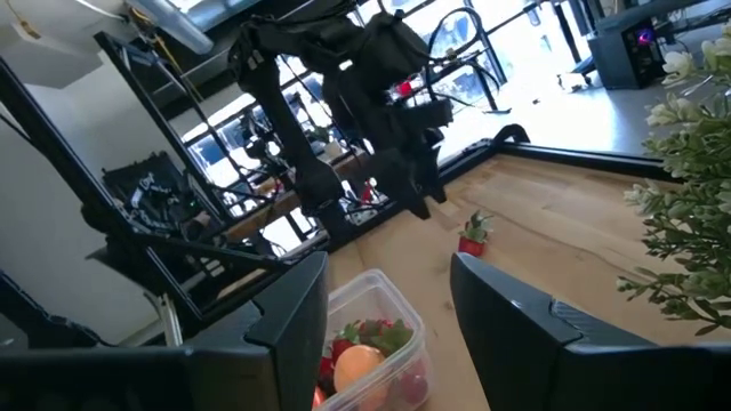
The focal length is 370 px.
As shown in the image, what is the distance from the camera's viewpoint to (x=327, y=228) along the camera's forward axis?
766 millimetres

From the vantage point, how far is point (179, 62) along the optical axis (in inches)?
134.36

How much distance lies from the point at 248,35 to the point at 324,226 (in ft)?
1.23

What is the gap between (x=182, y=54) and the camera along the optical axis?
11.174 ft

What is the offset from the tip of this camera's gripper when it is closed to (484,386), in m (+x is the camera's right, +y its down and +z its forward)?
(0.018, 0.024, -0.023)

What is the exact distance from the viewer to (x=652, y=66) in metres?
2.73

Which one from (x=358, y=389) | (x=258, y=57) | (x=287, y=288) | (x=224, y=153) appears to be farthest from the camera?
(x=224, y=153)

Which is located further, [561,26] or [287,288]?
[561,26]

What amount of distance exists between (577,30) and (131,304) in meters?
4.53

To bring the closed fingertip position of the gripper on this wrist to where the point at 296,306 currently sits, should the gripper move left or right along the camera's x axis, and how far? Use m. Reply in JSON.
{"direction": "left", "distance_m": 0.023}

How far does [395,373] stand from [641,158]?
394 millimetres

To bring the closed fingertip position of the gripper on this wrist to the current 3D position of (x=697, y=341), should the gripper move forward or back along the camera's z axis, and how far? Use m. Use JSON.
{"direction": "forward", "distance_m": 0.137}

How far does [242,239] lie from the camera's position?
1.75 metres

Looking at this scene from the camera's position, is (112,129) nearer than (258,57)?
No

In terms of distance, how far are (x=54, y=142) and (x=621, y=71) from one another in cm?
347.4

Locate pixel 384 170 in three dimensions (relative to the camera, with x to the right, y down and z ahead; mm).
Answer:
(24, -39, 426)

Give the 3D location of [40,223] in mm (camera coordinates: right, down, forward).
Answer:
(-2340, 131, 2665)

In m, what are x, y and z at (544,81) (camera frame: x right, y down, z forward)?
(1.827, -1.248, 3.732)

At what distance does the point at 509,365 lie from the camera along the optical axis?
0.07 m

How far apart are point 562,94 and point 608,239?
3848 mm

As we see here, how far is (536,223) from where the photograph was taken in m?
0.47

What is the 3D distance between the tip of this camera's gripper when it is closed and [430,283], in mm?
383

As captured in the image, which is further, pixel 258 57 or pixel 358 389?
pixel 258 57

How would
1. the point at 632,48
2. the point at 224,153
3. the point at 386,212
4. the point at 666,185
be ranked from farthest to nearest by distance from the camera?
1. the point at 224,153
2. the point at 632,48
3. the point at 386,212
4. the point at 666,185

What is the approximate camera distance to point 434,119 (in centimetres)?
44.6

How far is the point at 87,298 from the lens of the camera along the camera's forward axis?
9.149ft

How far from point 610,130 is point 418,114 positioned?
2.50 meters
